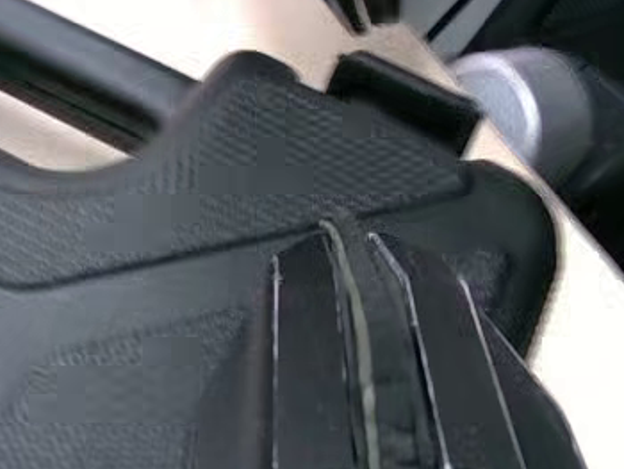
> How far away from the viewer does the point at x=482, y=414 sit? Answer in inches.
2.4
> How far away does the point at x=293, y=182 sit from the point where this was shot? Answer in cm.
11.8
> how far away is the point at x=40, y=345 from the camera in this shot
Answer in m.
0.095
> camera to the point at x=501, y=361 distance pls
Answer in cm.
6.6
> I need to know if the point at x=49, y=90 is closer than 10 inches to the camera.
yes
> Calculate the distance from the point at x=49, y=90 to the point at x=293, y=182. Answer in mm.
61
